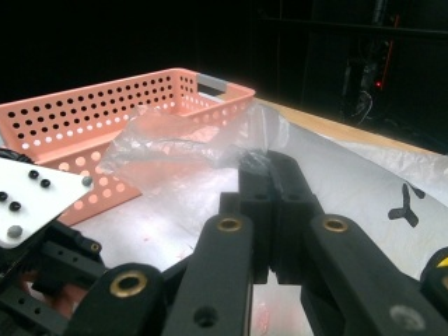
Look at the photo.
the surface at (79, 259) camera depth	21.1 cm
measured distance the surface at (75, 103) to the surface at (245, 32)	113.0 cm
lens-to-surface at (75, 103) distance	46.0 cm
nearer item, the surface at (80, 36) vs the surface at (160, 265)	The surface at (160, 265)
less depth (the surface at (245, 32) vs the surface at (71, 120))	The surface at (71, 120)
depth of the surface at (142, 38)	118.7 cm
